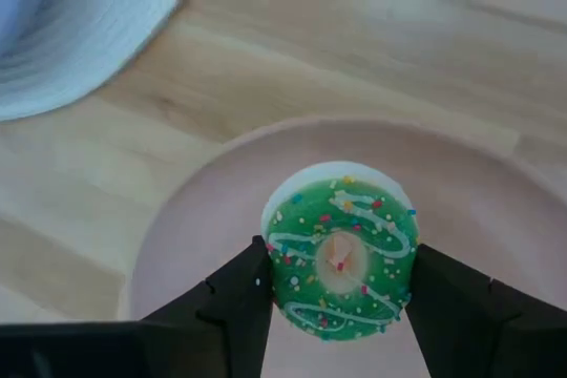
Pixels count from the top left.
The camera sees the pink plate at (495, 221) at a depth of 0.113 meters.
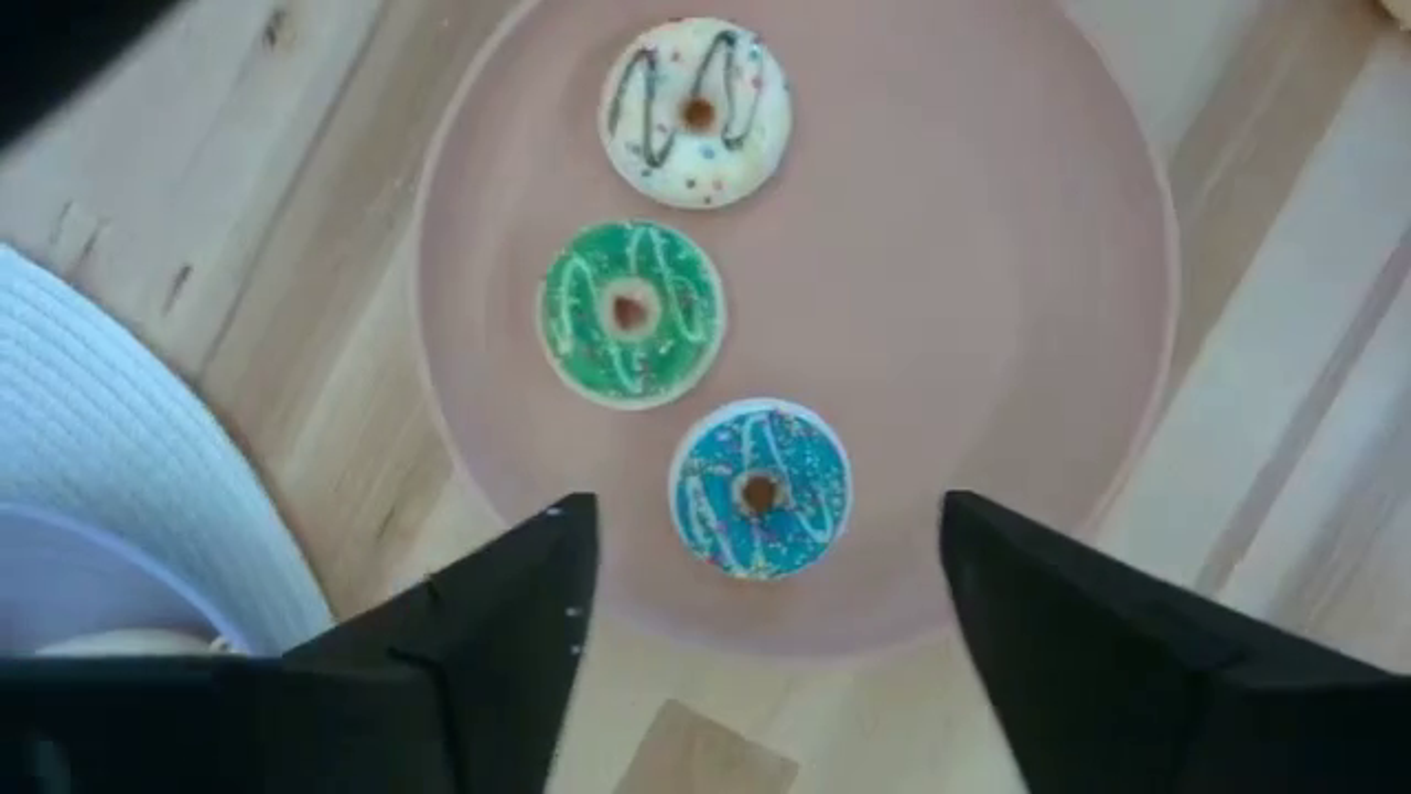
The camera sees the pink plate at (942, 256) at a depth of 0.199 meters.
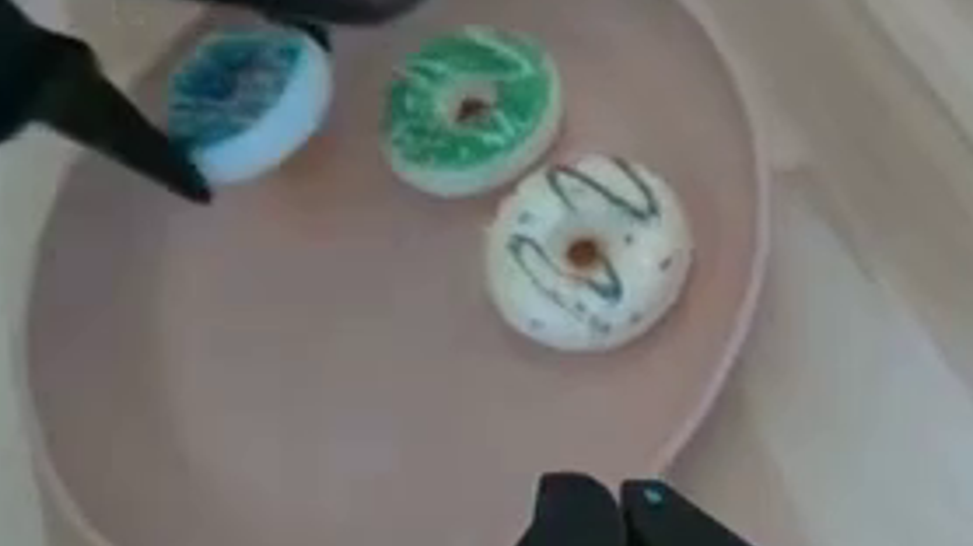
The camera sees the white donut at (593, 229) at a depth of 0.264 meters.
